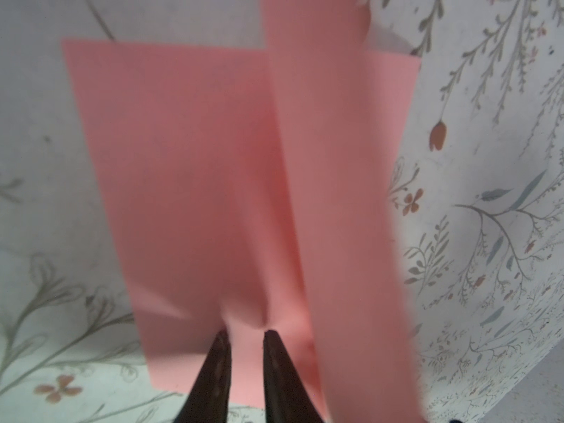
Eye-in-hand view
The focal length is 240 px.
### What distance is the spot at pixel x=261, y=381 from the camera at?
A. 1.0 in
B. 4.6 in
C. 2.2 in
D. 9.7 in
B. 4.6 in

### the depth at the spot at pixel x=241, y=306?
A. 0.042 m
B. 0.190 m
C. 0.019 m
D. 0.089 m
D. 0.089 m

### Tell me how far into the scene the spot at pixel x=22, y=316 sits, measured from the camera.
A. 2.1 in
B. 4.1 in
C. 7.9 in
A. 2.1 in

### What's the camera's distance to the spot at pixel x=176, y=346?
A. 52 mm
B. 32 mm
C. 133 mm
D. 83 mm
D. 83 mm

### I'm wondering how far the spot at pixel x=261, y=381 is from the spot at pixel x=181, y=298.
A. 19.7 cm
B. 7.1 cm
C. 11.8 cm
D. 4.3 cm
B. 7.1 cm

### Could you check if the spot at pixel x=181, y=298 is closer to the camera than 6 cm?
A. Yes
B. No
B. No

